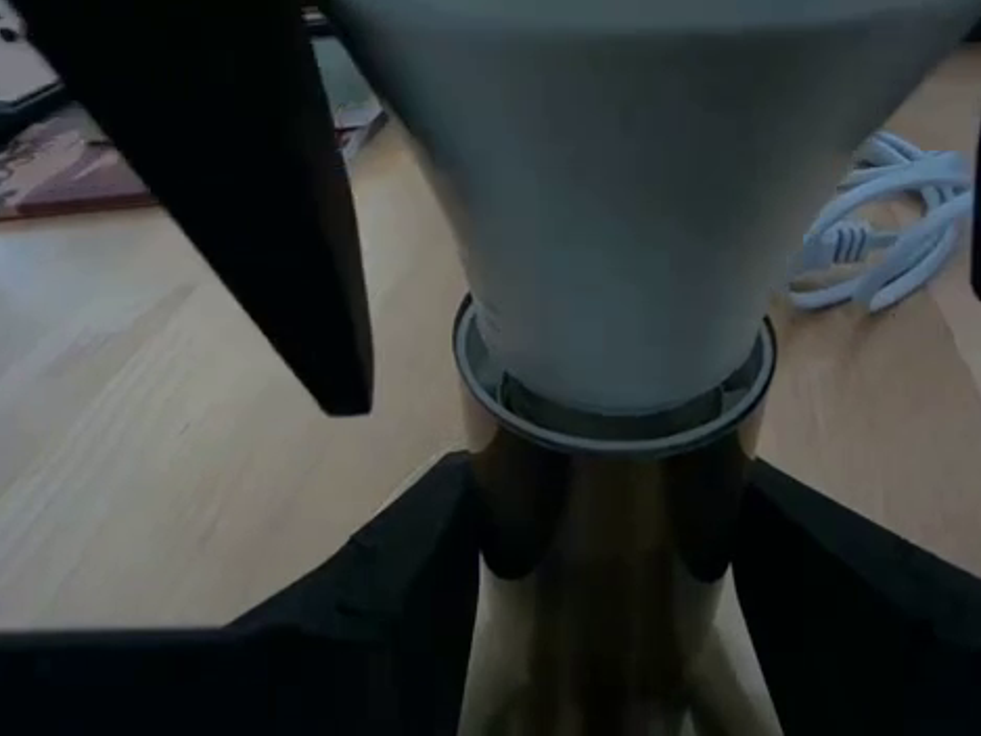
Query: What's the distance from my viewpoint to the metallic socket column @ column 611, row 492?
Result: 7.7 cm
